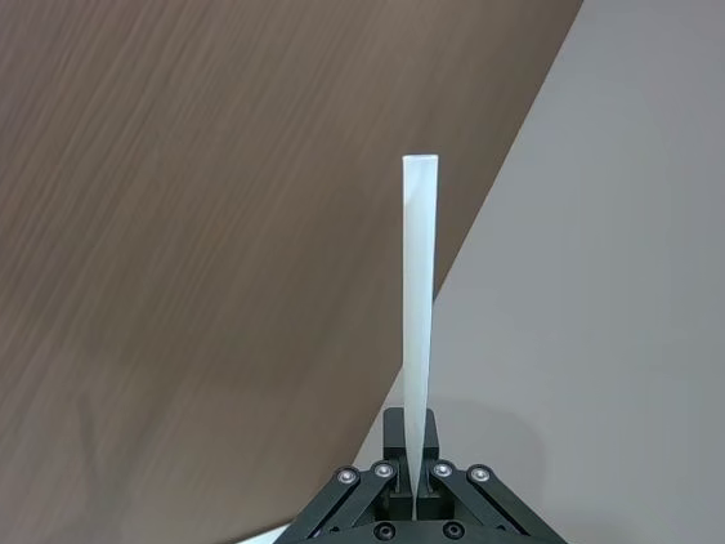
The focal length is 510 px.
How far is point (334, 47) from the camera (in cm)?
34.9
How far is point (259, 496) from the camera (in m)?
0.58
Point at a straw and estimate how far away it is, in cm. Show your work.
Location: (419, 335)
Endpoints: (420, 155), (420, 466)
Span in the image = 466 − 155 = 311 px
True span ≈ 9.3 cm
Depth = focal length × true span ÷ span in the image = 510 × 9.3 ÷ 311 = 15.3 cm
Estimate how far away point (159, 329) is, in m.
0.34
